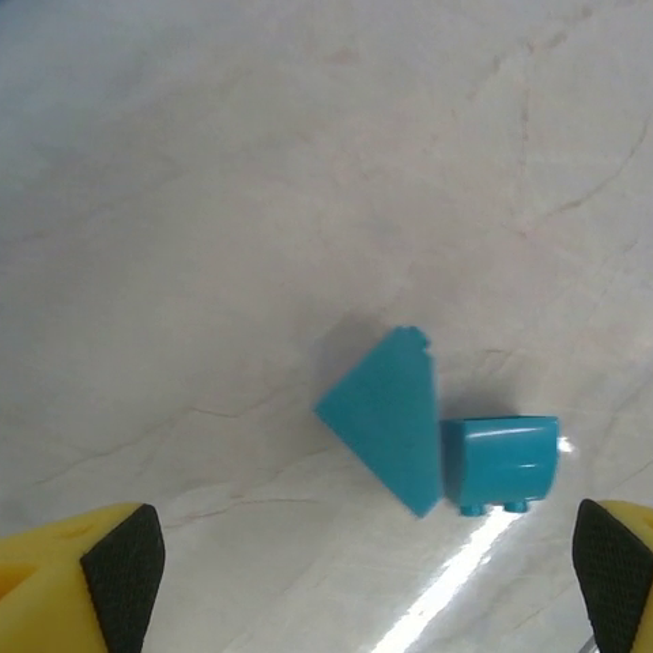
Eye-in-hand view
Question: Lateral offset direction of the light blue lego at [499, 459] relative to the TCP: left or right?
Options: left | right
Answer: right

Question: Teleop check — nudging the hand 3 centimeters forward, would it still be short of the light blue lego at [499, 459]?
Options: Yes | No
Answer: Yes

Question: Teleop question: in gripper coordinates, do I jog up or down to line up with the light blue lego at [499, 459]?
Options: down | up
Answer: down

